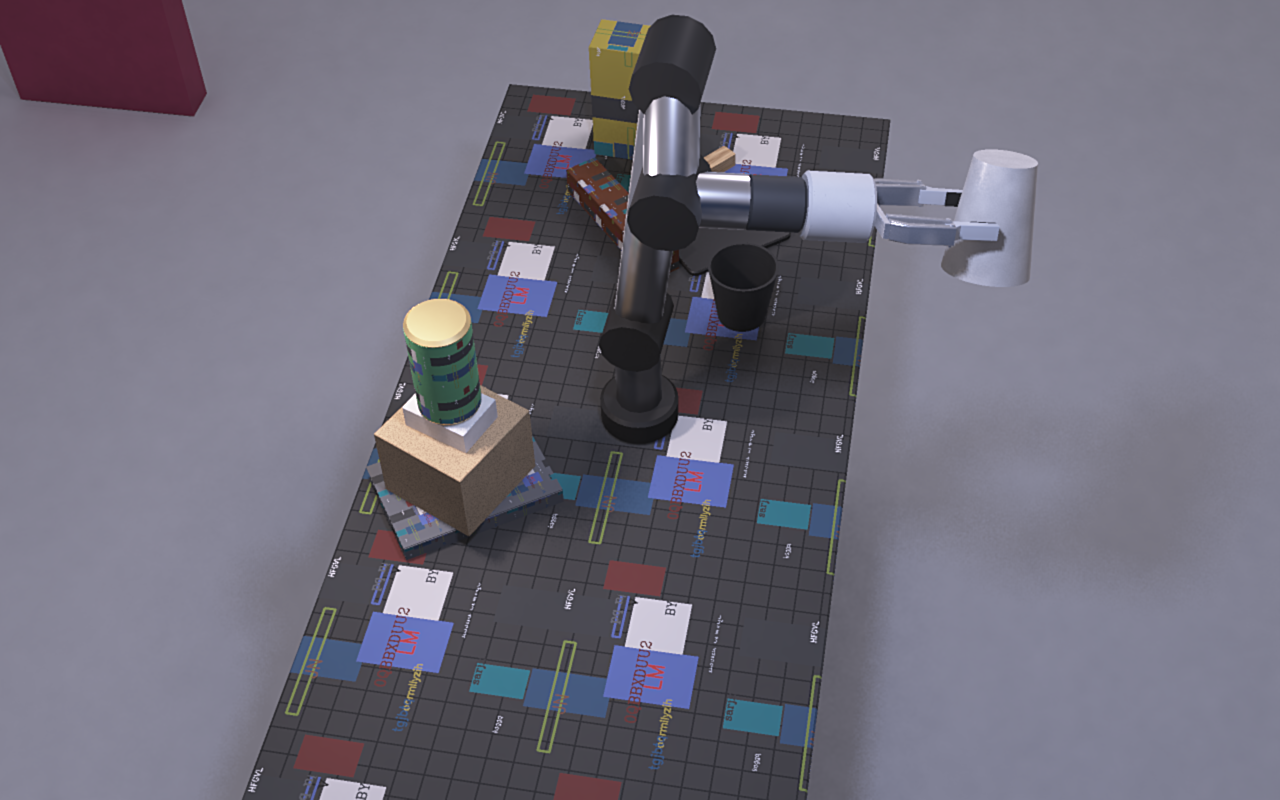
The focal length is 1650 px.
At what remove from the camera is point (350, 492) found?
2606mm

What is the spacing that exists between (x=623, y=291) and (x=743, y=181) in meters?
0.239

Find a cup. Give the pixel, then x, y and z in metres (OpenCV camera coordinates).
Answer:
(1004, 205), at (0.333, -0.178, 1.511)

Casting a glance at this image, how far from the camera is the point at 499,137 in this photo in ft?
7.235

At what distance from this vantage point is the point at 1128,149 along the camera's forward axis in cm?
311.9

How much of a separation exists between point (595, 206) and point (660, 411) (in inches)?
14.12

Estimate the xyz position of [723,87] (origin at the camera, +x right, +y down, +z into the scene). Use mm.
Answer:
(165, -619, 3273)

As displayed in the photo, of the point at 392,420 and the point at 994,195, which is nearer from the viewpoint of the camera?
the point at 994,195

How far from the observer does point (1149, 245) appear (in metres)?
2.942

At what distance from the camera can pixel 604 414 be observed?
6.019 feet

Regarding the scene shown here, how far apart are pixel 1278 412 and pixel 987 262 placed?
1355 mm

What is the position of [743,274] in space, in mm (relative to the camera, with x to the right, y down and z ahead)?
(123, -149, 1966)

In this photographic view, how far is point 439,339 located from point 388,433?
0.548 feet

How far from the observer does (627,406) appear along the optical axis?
1823 millimetres

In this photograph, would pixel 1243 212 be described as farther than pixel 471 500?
Yes

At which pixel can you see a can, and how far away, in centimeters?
(443, 361), 160.5 centimeters

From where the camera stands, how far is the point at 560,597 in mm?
1704

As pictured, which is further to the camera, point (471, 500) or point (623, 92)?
point (623, 92)

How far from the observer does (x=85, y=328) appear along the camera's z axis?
2864mm
